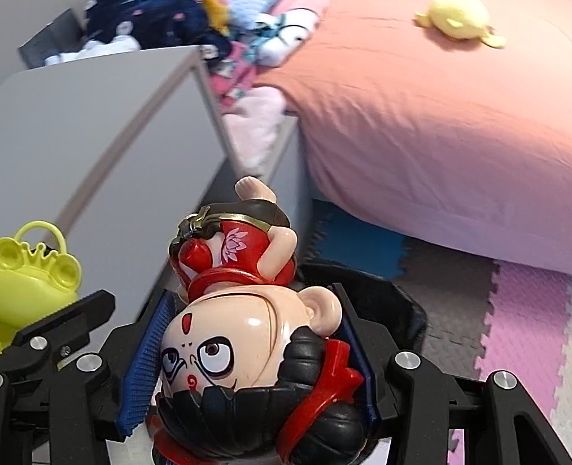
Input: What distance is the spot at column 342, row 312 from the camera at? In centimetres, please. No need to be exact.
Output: It's about 10 centimetres away.
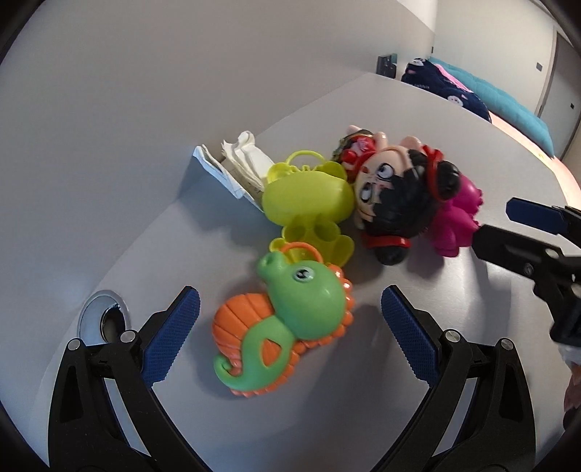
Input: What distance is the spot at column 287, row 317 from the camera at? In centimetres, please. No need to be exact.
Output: It's about 9 centimetres away.
